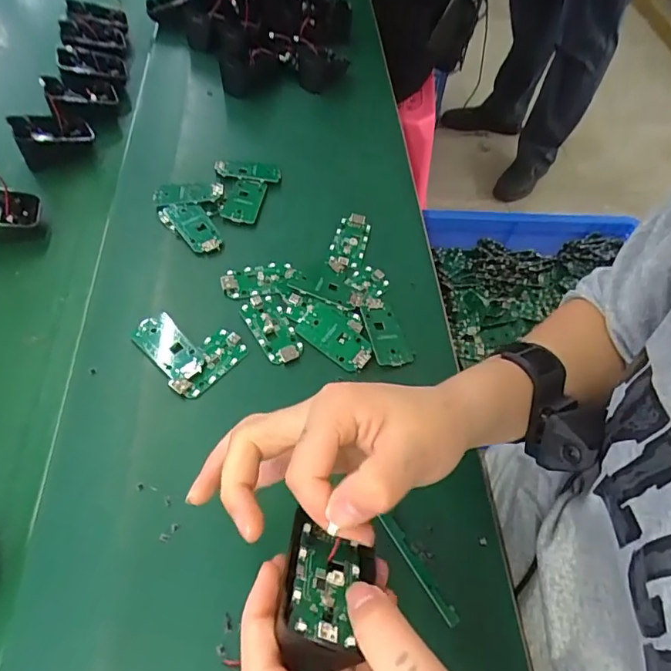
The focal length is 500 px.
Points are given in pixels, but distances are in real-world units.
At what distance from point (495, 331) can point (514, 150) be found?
1.322 m

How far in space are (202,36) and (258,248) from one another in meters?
0.344

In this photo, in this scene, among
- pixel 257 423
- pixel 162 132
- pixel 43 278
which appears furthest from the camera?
pixel 162 132

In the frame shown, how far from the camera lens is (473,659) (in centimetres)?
30.2

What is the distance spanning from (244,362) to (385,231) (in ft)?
0.725

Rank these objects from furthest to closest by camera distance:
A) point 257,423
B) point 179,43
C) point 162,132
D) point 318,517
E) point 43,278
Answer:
point 179,43 > point 162,132 > point 43,278 > point 257,423 > point 318,517

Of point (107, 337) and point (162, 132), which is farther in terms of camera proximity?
point (162, 132)

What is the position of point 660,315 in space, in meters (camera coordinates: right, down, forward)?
(0.199, -0.012, 0.304)

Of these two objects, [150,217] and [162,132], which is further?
[162,132]

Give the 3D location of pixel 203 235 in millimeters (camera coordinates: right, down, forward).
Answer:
(-119, -90, 443)

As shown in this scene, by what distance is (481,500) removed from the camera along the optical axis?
0.338m

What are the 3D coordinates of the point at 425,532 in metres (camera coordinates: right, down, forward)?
(0.060, 0.132, 0.332)

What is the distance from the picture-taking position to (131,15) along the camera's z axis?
2.062 feet

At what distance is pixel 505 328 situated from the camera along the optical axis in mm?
831

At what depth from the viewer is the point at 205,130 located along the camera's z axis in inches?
20.97

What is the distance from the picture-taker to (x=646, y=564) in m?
0.238

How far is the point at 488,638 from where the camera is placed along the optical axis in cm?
30.6

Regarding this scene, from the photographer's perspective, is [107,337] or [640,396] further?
[107,337]

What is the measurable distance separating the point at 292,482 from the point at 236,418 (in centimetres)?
13.5

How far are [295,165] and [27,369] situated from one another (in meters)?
0.312

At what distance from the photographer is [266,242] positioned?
45.0 centimetres

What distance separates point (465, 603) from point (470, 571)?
0.019 metres

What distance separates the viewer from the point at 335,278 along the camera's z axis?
0.434 metres
